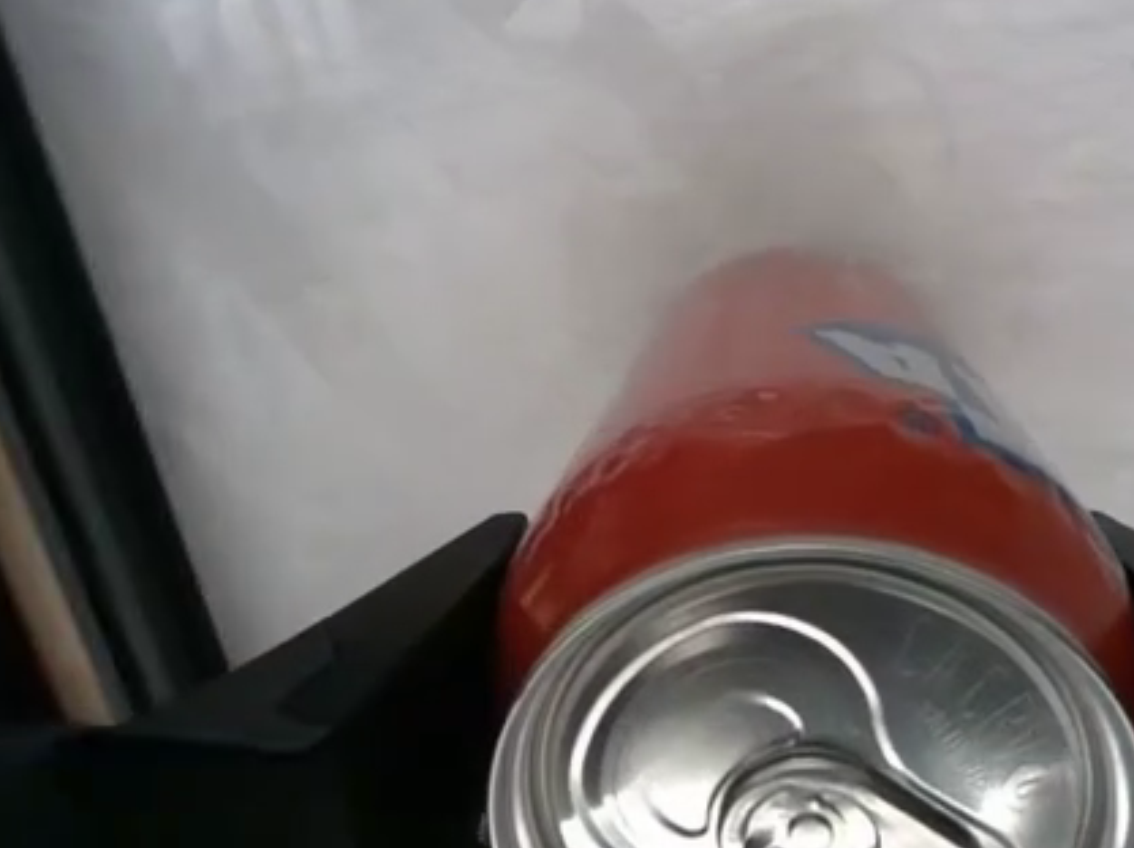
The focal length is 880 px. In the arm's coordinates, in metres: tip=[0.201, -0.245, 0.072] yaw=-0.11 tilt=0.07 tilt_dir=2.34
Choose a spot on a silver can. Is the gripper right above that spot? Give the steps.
Silver can: at (817, 713)
Where the gripper would land: (769, 550)
Error right in the image: about 0.002 m
Error up in the image: about 0.006 m (as if seen from straight overhead; perspective puts the point's pixel below the landing spot)
Image right, in the arm's axes = (cos(yaw), sin(yaw)) = (cos(-0.11), sin(-0.11)) = (0.994, -0.110)
Image up, in the arm's axes = (-sin(yaw), cos(yaw)) = (0.110, 0.994)
Move = error right * image right + error up * image up = 0.002 * (0.994, -0.110) + 0.006 * (0.110, 0.994) = (0.003, 0.006) m
Target = tip + move = (0.201, -0.245) + (0.003, 0.006) = (0.204, -0.239) m
Distance to move = sqrt(0.003^2 + 0.006^2) = 0.007 m
Lined up (within 0.02 m)? 0.007 < 0.02, so yes
